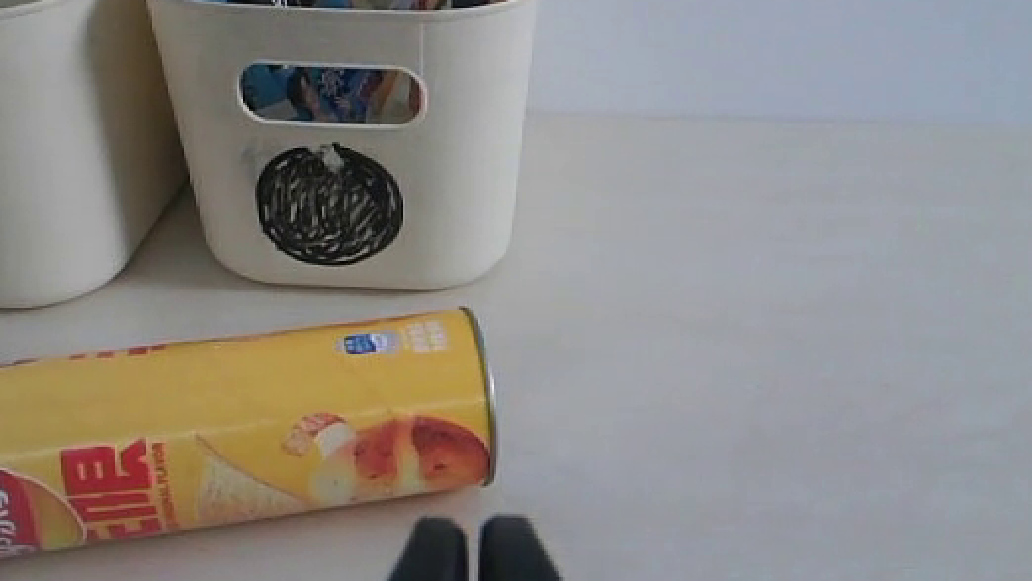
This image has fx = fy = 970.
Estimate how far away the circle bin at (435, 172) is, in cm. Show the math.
True size ≈ 15.7 cm
Edge pixels: (171, 90), (526, 90)
Apparent size = 526 - 171 = 355 px
Depth = focal length * true size / apparent size = 970 * 15.7 / 355 = 42.9 cm
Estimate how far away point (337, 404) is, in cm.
32.7
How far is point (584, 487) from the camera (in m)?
0.375
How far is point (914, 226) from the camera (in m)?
0.547
